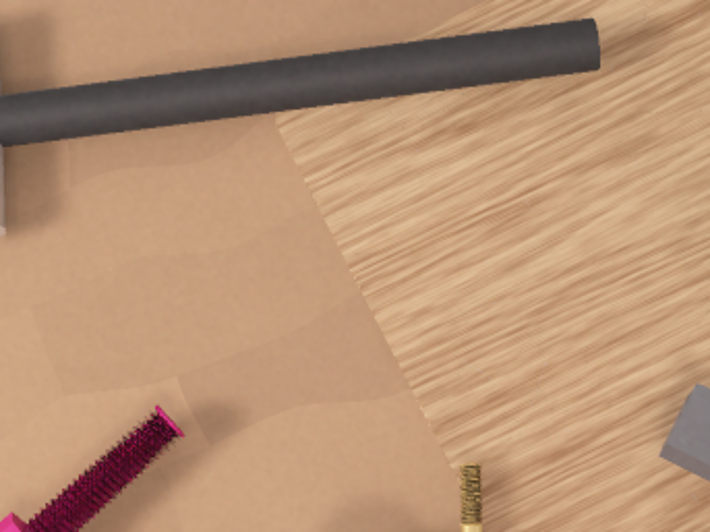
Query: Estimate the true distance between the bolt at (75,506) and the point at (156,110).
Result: 18.9 cm
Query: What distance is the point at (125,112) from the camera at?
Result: 65.2 cm
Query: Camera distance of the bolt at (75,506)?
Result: 60.0 cm
